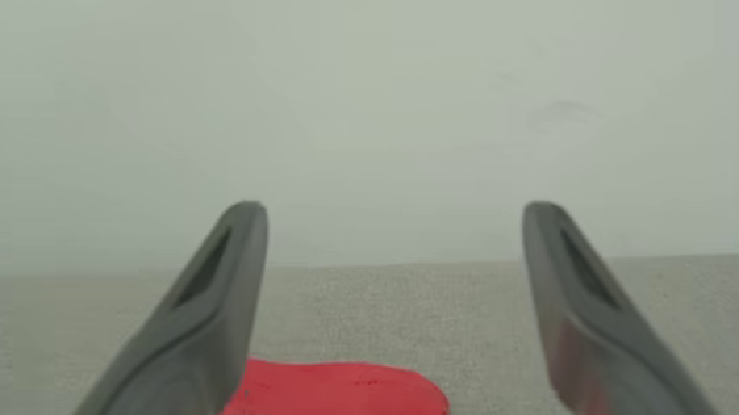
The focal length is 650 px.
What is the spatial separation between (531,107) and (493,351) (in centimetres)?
28.8

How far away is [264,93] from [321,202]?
11.9 cm

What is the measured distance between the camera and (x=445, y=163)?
604 mm

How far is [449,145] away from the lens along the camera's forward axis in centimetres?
59.6

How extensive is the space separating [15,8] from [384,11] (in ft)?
1.09

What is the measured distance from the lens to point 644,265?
451mm

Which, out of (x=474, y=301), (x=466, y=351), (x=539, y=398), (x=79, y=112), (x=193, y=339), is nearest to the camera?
(x=193, y=339)

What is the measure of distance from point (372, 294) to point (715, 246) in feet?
1.26

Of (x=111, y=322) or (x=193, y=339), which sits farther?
(x=111, y=322)

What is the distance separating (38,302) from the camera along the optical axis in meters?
0.45

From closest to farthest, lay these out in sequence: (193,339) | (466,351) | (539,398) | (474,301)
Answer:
1. (193,339)
2. (539,398)
3. (466,351)
4. (474,301)

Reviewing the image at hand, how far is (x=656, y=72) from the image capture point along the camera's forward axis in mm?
553

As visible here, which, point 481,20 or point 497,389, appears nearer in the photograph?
point 497,389

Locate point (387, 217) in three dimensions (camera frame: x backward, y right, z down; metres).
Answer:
(-0.631, 0.017, 0.009)

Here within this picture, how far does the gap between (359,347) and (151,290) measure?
0.564 ft

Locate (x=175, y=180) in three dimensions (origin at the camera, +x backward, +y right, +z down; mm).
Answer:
(-630, -189, -27)

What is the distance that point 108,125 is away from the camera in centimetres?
61.3

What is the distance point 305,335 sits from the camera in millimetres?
385

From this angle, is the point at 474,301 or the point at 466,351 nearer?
the point at 466,351

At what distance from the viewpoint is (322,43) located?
1.860ft

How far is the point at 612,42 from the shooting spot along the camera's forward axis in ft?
1.79

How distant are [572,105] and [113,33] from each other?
1.377ft

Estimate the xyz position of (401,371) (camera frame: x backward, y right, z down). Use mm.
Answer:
(-316, 16, 80)
